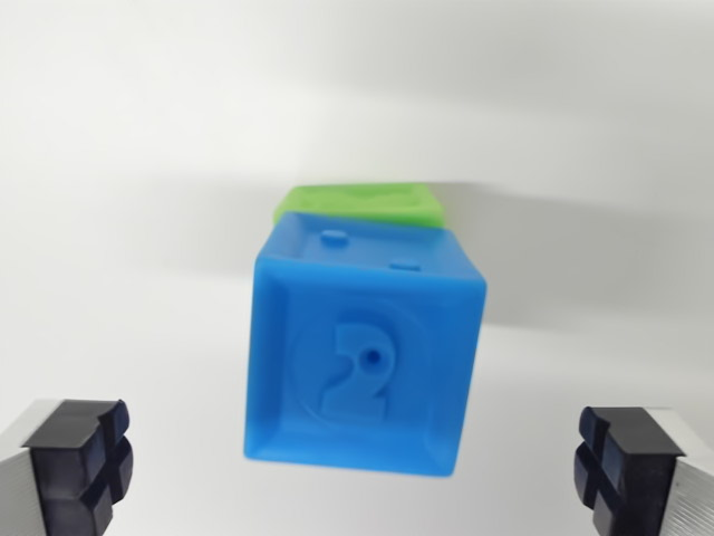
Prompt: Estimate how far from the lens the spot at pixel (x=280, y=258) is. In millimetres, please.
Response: roughly 128 mm

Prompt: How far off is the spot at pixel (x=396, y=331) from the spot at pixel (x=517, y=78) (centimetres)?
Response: roughly 12.8 cm

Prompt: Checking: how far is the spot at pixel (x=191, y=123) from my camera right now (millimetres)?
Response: roughly 218 mm

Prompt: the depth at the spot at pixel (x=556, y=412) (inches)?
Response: roughly 10.1 in

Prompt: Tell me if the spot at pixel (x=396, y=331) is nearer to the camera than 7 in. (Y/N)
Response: Y

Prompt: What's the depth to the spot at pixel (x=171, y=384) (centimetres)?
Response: roughly 25.1 cm

